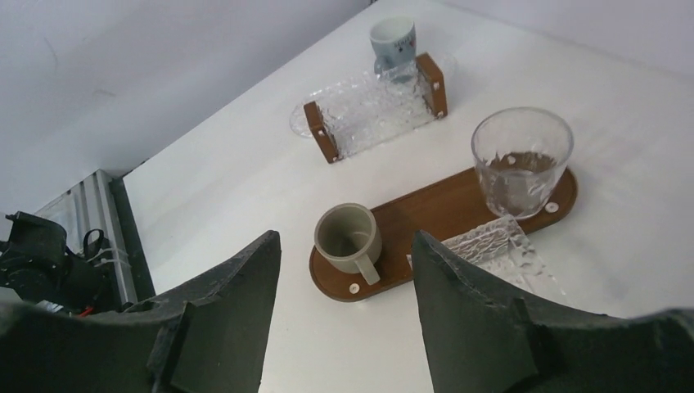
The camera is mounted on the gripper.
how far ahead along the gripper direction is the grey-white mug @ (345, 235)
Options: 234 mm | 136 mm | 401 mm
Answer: 136 mm
